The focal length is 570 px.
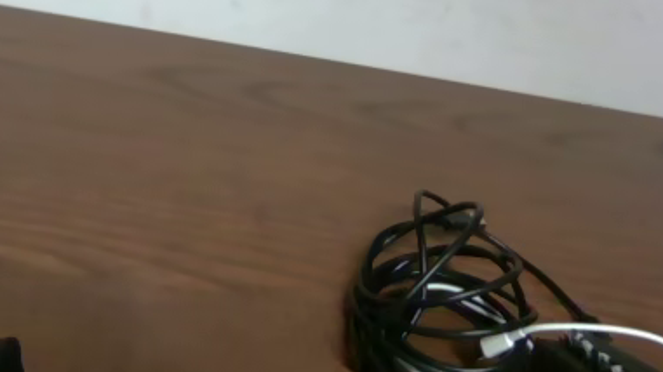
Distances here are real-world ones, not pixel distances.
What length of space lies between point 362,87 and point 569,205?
0.723ft

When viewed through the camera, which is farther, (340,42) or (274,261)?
(340,42)

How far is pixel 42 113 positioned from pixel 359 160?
246 millimetres

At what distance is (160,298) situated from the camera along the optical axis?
0.296m

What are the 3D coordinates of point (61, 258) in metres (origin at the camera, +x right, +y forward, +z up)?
(-0.148, 0.299, -0.040)

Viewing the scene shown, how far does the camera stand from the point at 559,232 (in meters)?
0.447

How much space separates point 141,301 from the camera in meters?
0.290

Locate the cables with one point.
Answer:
(458, 332)

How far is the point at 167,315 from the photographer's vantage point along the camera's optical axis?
0.943ft

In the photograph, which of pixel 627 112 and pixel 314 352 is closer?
pixel 314 352

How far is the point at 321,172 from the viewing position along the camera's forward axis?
16.98 inches

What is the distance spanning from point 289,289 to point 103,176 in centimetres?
14.7

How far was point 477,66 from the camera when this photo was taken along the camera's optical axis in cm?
63.9

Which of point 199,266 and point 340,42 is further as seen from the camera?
point 340,42

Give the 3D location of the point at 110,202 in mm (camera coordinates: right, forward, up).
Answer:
(-139, 344, -10)

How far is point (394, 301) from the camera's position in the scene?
0.990 ft

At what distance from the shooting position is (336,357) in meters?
0.296

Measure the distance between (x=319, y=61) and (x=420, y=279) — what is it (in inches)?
13.67
